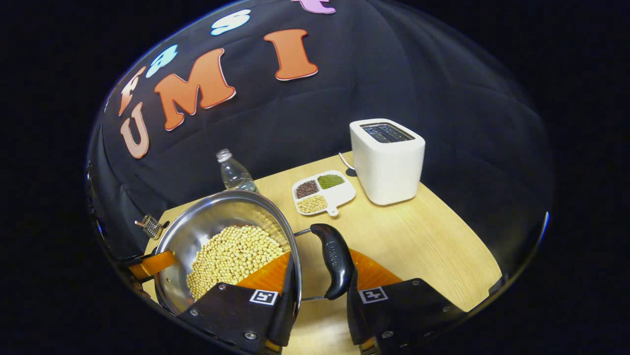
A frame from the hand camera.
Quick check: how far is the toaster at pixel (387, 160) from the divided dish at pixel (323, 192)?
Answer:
18.8 cm
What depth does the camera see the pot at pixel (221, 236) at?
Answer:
19.6 cm
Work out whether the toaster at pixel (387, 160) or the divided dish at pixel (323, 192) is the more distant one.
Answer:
The divided dish
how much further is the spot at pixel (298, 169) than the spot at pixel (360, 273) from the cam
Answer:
45.4 cm
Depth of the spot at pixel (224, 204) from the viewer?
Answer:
19.4 cm
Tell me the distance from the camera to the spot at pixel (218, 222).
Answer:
20.4 cm
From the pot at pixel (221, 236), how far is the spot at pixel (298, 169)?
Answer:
38.4 cm
